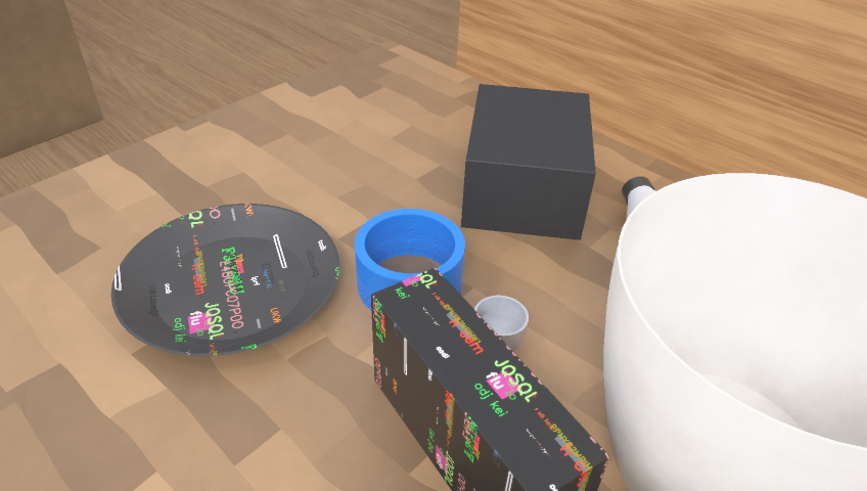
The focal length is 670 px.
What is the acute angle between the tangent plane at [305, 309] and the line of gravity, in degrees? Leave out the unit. 59
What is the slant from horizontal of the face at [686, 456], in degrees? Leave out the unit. 82
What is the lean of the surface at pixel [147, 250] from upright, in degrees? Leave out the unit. 57
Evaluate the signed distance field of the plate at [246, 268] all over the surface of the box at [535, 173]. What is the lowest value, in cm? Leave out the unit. 12.6
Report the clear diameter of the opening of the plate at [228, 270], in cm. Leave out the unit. 18.2
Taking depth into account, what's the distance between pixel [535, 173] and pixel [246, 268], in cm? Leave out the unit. 27.1
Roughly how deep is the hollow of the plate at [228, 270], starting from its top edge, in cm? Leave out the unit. 1.7
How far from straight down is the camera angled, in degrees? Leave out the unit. 49
